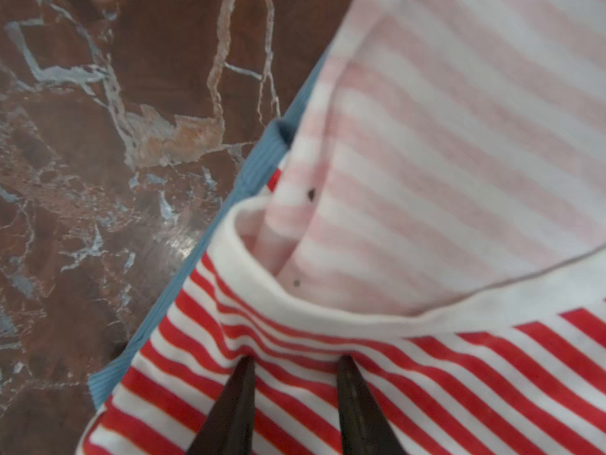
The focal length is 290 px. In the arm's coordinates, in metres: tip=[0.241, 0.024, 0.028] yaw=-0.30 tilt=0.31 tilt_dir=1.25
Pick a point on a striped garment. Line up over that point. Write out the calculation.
Striped garment: at (478, 238)
Spot straight below the gripper: (294, 374)
Offset right in the image ≈ 0.051 m
Offset up in the image ≈ 0.044 m
Image right, in the arm's axes = (cos(yaw), sin(yaw)) = (cos(-0.30), sin(-0.30)) = (0.955, -0.296)
Image up, in the arm's axes = (-sin(yaw), cos(yaw)) = (0.296, 0.955)
Move = offset right · image right + offset up · image up = 0.051 · (0.955, -0.296) + 0.044 · (0.296, 0.955) = (0.062, 0.027) m
Target = tip + move = (0.241, 0.024) + (0.062, 0.027) = (0.303, 0.051) m
Length of the move = √(0.062² + 0.027²) = 0.068 m
Lined up before moving (within 0.02 m)? 0.068 ≥ 0.02, so no
